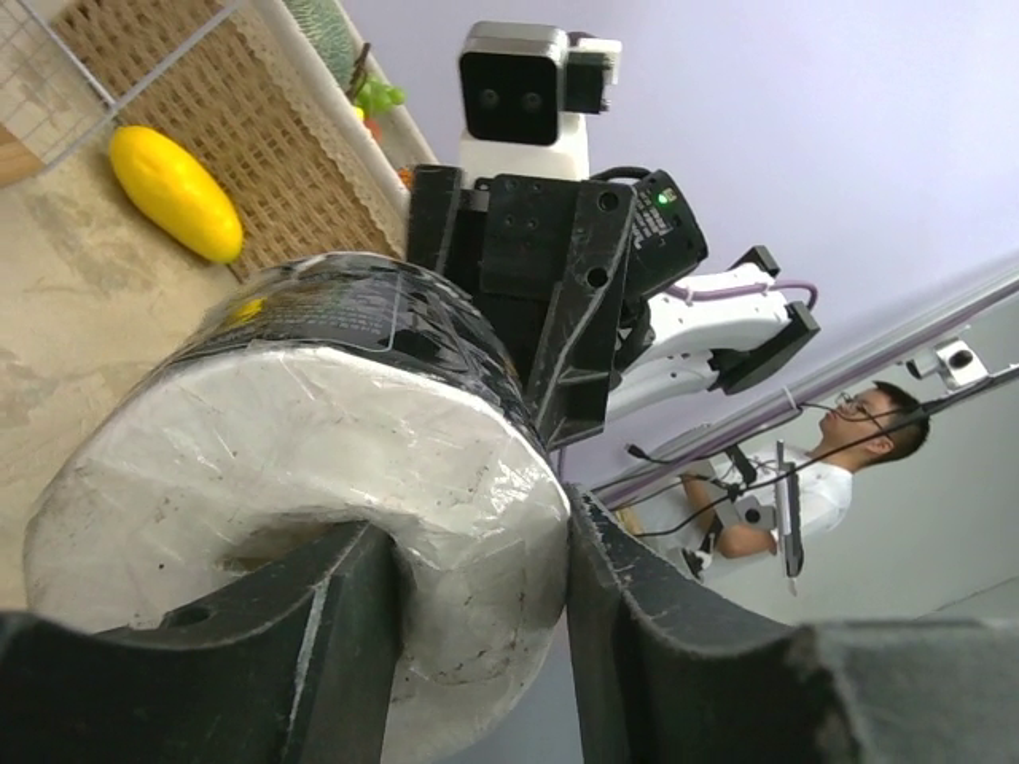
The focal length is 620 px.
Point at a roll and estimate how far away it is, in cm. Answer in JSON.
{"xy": [347, 390], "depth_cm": 10.3}
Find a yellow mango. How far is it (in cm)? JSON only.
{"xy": [167, 183], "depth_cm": 47.3}
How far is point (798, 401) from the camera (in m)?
0.827
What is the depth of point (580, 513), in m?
0.116
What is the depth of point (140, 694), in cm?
4.3
